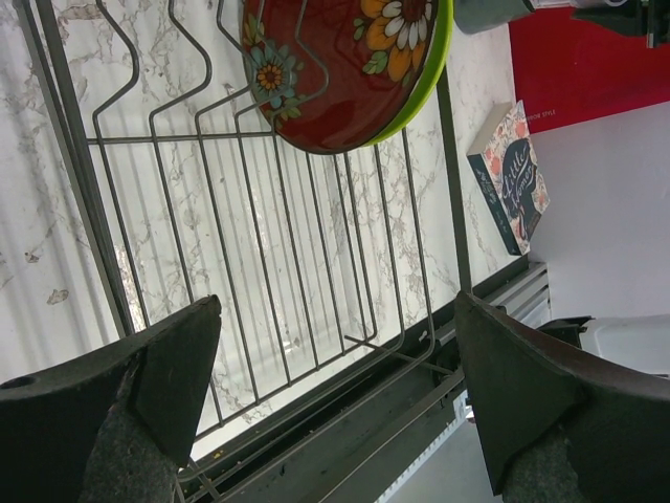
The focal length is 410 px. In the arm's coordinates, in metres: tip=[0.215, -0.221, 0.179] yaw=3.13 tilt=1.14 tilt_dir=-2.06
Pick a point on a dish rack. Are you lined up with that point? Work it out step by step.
Dish rack: at (201, 204)
Going straight down, the gripper lands at: (158, 292)
Offset right in the picture ≈ 0.028 m
Offset up in the picture ≈ 0.061 m
Picture right, in the arm's axes = (cos(yaw), sin(yaw)) = (cos(3.13), sin(3.13)) = (-1.000, 0.012)
Picture up, in the arm's axes = (-sin(yaw), cos(yaw)) = (-0.012, -1.000)
Move = offset right * picture right + offset up * picture up = 0.028 * (-1.000, 0.012) + 0.061 * (-0.012, -1.000) = (-0.029, -0.061) m
Goal = tip + move = (0.215, -0.221) + (-0.029, -0.061) = (0.186, -0.282) m
Distance to move = sqrt((-0.029)^2 + (-0.061)^2) = 0.068 m
Lined up (within 0.02 m)? 0.068 >= 0.02, so no
